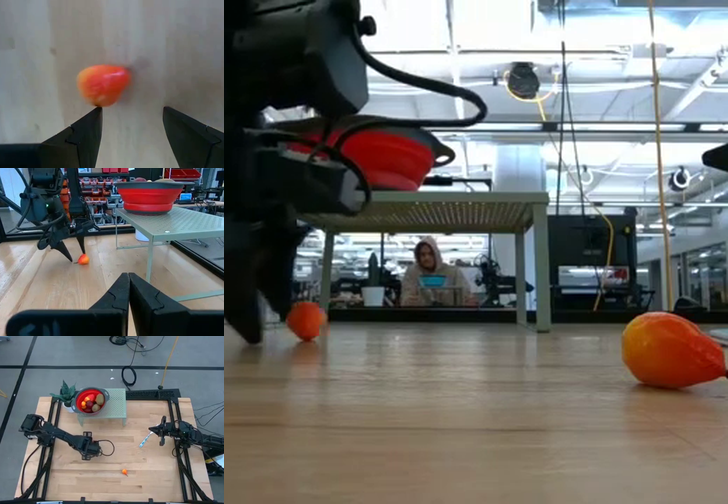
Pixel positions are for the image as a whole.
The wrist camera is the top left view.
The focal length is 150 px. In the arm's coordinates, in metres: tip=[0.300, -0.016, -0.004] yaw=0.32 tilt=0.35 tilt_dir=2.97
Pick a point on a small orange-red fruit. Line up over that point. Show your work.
Small orange-red fruit: pixel (103, 85)
Going straight down, the gripper lands at: (134, 107)
Offset right in the picture ≈ -0.016 m
Offset up in the picture ≈ 0.021 m
Picture right, in the arm's axes = (cos(yaw), sin(yaw)) = (cos(0.32), sin(0.32)) = (0.949, 0.315)
Picture up, in the arm's axes = (-sin(yaw), cos(yaw)) = (-0.315, 0.949)
Move = offset right · picture right + offset up · picture up = -0.016 · (0.949, 0.315) + 0.021 · (-0.315, 0.949) = (-0.022, 0.015) m
Target = tip + move = (0.300, -0.016) + (-0.022, 0.015) = (0.278, -0.001) m
Distance to move = √((-0.022)² + 0.015²) = 0.027 m
Lined up already (within 0.02 m)? 0.027 ≥ 0.02, so no
